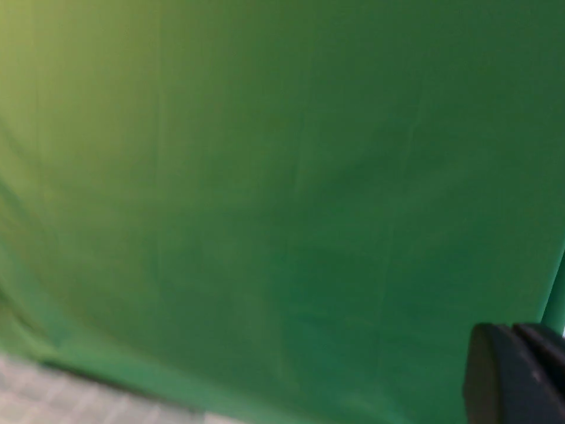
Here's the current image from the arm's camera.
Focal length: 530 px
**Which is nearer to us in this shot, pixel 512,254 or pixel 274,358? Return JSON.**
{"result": "pixel 512,254"}

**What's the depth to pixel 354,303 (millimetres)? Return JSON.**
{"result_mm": 698}

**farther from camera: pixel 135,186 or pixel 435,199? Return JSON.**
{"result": "pixel 135,186"}

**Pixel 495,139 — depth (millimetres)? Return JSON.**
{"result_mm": 598}

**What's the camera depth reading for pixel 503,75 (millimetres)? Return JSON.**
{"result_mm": 578}

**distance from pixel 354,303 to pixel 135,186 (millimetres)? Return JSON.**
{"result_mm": 341}

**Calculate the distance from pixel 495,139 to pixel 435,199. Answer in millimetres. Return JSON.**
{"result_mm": 96}

